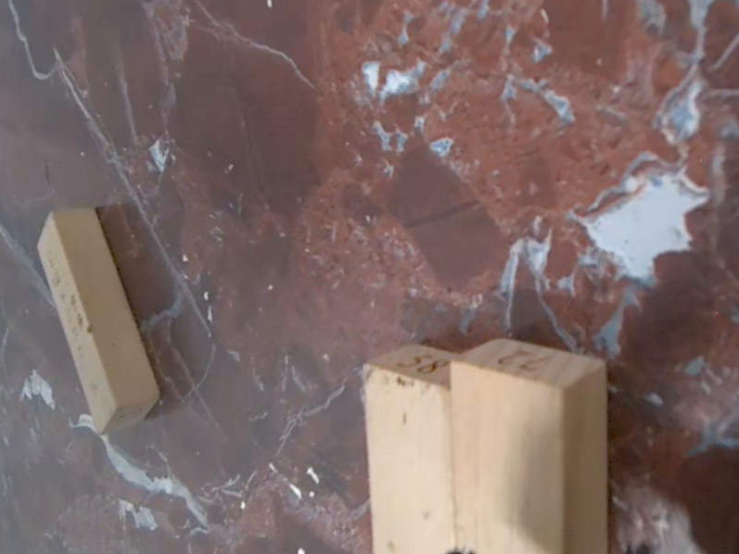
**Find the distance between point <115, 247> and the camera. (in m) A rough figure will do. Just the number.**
0.27

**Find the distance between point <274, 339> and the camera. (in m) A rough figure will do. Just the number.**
0.19

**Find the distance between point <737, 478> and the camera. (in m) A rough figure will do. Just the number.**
0.09

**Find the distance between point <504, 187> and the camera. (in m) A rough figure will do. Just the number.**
0.12

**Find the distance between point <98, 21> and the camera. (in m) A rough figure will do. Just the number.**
0.25

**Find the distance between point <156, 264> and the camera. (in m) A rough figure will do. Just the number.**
0.24

